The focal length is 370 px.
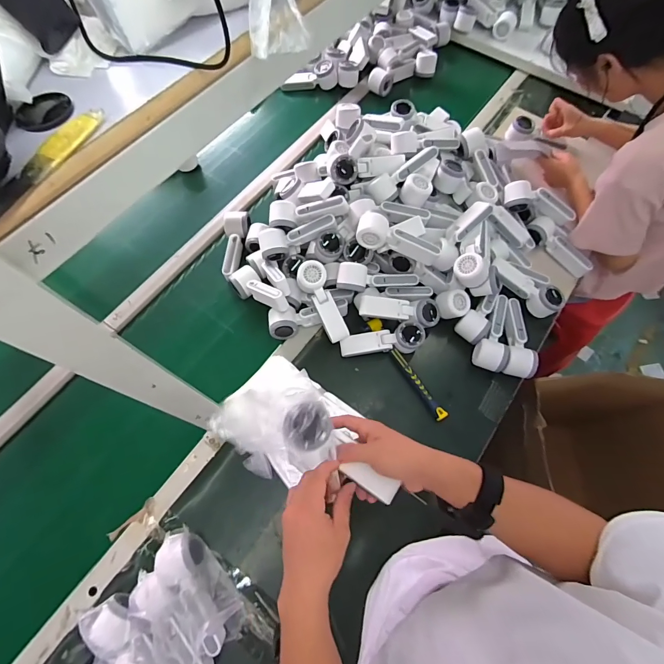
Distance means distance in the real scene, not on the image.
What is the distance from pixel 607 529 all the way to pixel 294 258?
66.0 cm

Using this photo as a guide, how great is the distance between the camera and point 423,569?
0.52 meters

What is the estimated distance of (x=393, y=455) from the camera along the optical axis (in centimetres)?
42.4

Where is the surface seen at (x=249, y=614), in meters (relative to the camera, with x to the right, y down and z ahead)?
(-0.133, 0.456, 0.591)

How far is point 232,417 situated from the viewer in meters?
0.45

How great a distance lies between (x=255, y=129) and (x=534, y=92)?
2.709ft

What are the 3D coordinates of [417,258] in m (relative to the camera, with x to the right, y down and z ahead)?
(0.178, -0.153, 0.760)

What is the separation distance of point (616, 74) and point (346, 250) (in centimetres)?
58.3

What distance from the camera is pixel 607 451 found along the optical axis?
50.40 inches

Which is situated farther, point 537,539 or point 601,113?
point 601,113

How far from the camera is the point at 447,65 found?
125.1 centimetres

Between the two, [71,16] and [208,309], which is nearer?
[71,16]

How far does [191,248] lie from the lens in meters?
0.88

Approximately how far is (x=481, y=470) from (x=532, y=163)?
86.2 cm

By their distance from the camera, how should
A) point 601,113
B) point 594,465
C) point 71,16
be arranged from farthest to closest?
point 594,465
point 601,113
point 71,16

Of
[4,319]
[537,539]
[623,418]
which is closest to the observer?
[4,319]

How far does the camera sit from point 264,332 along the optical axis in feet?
2.56

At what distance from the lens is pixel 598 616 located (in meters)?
0.27

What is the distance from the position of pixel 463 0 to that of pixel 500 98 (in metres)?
0.34

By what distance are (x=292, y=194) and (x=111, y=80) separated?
0.52m

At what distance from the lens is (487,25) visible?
1.11 metres

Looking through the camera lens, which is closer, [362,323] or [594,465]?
[362,323]

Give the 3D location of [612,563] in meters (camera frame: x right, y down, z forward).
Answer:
(0.251, 0.207, 0.325)
